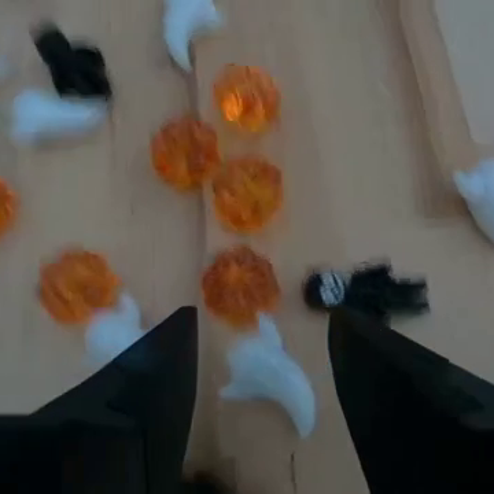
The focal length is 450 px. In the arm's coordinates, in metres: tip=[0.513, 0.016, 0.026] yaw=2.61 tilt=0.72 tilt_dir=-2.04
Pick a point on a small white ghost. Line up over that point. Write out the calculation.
Small white ghost: at (268, 376)
Where the gripper would land: (258, 338)
Offset right in the image ≈ 0.003 m
Offset up in the image ≈ -0.011 m
Image right, in the arm's axes = (cos(yaw), sin(yaw)) = (cos(2.61), sin(2.61)) = (-0.862, 0.507)
Image up, in the arm's axes = (-sin(yaw), cos(yaw)) = (-0.507, -0.862)
Move = offset right × image right + offset up × image up = 0.003 × (-0.862, 0.507) + (-0.011) × (-0.507, -0.862) = (0.003, 0.011) m
Target = tip + move = (0.513, 0.016) + (0.003, 0.011) = (0.516, 0.027) m
Distance to move = √(0.003² + 0.011²) = 0.011 m
Already lined up (within 0.02 m)? 0.011 < 0.02, so yes
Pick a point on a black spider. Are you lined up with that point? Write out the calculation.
Black spider: at (73, 59)
Where the gripper would land: (258, 338)
Offset right in the image ≈ -0.063 m
Offset up in the image ≈ 0.099 m
Image right, in the arm's axes = (cos(yaw), sin(yaw)) = (cos(2.61), sin(2.61)) = (-0.862, 0.507)
Image up, in the arm's axes = (-sin(yaw), cos(yaw)) = (-0.507, -0.862)
Move = offset right × image right + offset up × image up = -0.063 × (-0.862, 0.507) + 0.099 × (-0.507, -0.862) = (0.004, -0.117) m
Target = tip + move = (0.513, 0.016) + (0.004, -0.117) = (0.517, -0.101) m
Distance to move = √(0.004² + (-0.117)²) = 0.117 m
Lined up (within 0.02 m)? 0.117 ≥ 0.02, so no
